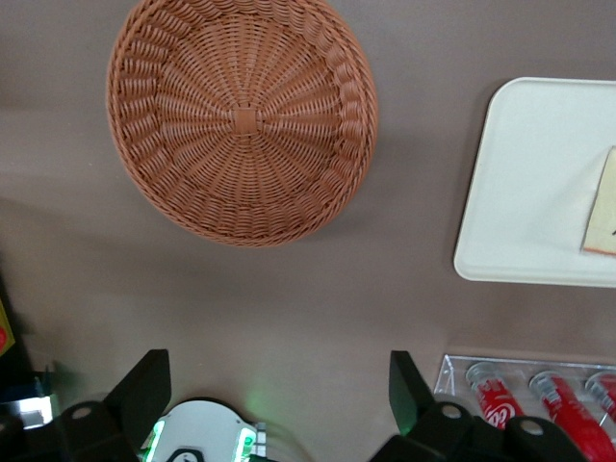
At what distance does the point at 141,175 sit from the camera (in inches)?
17.14

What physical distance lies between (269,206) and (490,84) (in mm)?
299

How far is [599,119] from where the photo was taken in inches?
17.19

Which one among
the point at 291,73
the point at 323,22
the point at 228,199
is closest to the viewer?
the point at 323,22

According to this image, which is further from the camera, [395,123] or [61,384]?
[61,384]

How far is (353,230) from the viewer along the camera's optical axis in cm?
51.2

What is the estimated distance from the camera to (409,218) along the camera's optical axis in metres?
0.501

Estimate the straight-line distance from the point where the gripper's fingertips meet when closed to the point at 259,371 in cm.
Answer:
50.6

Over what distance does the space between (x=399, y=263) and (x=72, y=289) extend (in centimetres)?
49.8

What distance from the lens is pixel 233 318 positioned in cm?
58.5

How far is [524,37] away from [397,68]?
137 mm

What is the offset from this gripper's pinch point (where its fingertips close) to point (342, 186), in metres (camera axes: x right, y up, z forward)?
(0.049, 0.110, 0.272)

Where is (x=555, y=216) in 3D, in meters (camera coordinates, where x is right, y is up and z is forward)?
(0.324, 0.026, 0.490)

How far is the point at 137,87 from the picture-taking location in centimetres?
40.9

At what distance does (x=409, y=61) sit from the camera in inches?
16.46

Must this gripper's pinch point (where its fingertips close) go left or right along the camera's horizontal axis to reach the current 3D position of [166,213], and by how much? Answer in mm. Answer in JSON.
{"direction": "left", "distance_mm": 164}

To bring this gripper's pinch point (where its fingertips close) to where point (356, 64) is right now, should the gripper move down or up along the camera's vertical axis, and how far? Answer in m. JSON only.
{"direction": "up", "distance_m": 0.222}

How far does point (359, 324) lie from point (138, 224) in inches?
14.09

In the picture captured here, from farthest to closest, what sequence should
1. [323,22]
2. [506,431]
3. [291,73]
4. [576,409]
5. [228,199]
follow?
1. [576,409]
2. [228,199]
3. [291,73]
4. [323,22]
5. [506,431]

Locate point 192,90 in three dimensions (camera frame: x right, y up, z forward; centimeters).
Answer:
(-13.6, 16.6, 42.6)

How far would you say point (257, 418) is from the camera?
0.684 meters

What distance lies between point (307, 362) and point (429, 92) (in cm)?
44.4

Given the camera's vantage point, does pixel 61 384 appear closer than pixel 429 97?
No

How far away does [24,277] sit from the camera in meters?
0.565

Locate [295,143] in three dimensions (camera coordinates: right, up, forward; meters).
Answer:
(-0.018, 0.111, 0.449)

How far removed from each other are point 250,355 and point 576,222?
0.516m

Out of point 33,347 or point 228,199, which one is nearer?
point 228,199
